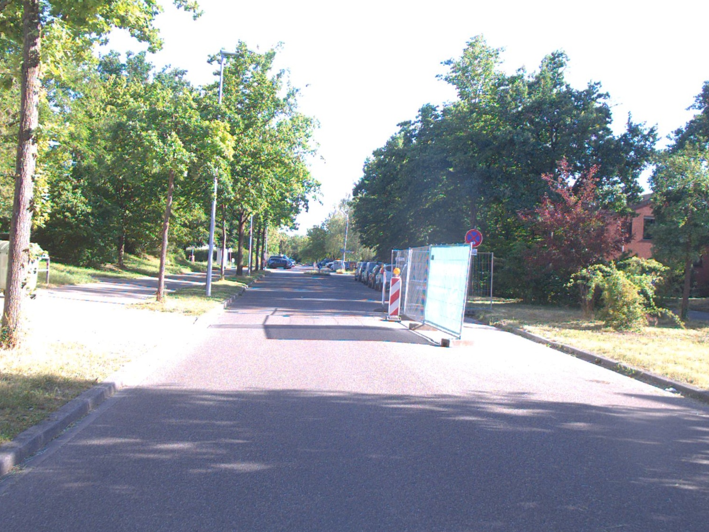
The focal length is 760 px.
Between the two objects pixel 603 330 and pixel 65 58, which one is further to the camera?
pixel 603 330

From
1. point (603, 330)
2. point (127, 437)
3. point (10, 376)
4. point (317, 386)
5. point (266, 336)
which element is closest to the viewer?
point (127, 437)

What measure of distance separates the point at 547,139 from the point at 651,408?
30456 millimetres

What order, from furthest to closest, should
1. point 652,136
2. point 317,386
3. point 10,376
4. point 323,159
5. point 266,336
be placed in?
point 323,159, point 652,136, point 266,336, point 317,386, point 10,376

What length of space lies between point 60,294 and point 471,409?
18144 millimetres

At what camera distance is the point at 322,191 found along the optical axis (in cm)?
5134

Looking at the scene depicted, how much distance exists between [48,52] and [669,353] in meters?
12.0

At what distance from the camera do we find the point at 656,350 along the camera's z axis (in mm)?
15478

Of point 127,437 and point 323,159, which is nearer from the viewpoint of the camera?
point 127,437

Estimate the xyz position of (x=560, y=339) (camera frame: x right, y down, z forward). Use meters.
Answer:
(4.63, 1.58, 17.48)

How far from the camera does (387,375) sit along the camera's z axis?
10706mm

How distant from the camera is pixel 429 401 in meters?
8.78

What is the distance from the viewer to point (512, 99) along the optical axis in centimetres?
3443

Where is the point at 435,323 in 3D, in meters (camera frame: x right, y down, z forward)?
(1.87, 1.27, 17.81)

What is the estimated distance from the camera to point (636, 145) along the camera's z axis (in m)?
33.8

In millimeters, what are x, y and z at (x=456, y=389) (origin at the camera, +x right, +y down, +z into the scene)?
(1278, 1473, 9640)

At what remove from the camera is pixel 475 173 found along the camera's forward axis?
3327 centimetres

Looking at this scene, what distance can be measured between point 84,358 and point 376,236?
199 ft

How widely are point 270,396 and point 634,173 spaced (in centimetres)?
3028

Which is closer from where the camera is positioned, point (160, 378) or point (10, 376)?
point (10, 376)

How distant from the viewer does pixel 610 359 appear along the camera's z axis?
46.1ft

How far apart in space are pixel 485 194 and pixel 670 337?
20.1 m

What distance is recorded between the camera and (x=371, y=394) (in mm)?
9162
